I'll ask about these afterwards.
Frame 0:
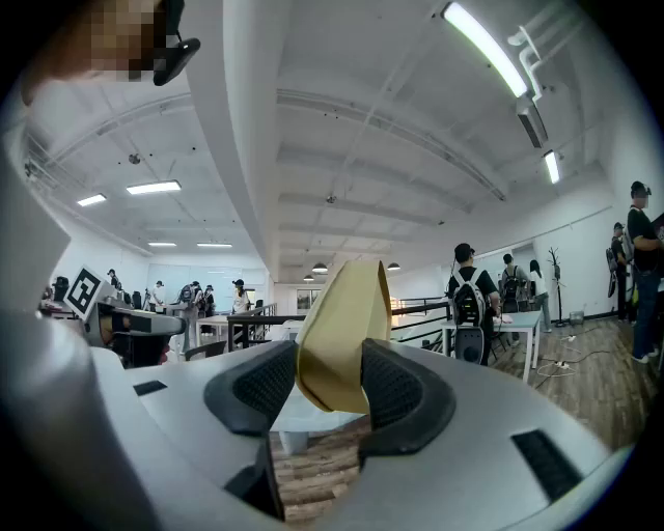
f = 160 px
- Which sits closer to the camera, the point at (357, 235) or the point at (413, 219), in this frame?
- the point at (413, 219)
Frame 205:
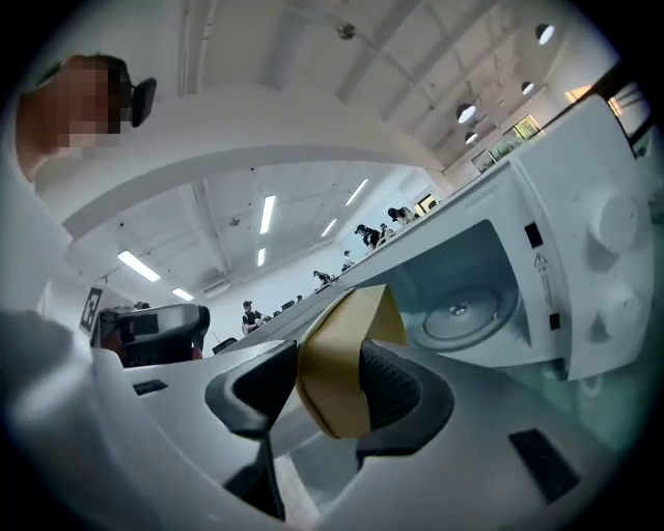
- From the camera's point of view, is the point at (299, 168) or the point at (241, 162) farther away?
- The farther one is the point at (299, 168).
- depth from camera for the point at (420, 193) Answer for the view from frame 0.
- Around 3.37 meters.
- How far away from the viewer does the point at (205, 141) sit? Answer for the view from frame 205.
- That's 0.82 meters.
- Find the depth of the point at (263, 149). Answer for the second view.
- Around 1.07 meters.
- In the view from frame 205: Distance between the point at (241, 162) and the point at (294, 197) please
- They're about 3.73 meters apart.
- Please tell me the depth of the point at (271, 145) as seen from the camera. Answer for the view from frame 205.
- Approximately 1.08 meters.
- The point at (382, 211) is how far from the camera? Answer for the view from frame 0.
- Roughly 4.61 meters.
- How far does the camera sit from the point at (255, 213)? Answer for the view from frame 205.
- 4.05 meters or so.
